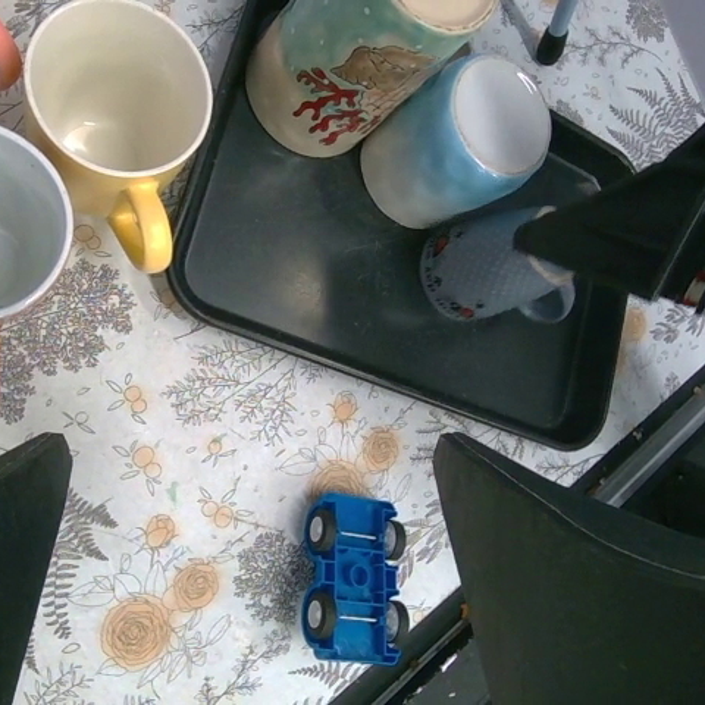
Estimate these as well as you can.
1. Quick one: in the image, is the light blue mug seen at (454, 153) right of the black tray seen at (294, 268) or left of it?
right
2. Horizontally, is the gripper to the left or right of the blue toy car in the frame?
left
3. fingertips short of the black tray seen at (294, 268) after moving the gripper 4in forward? Yes or no?
yes
4. Which direction in the image, down or up, should the black tray seen at (294, 268) be moved toward the light blue mug?
up
5. To get the blue toy car onto the black tray seen at (294, 268), is the required image direction down or up?
up
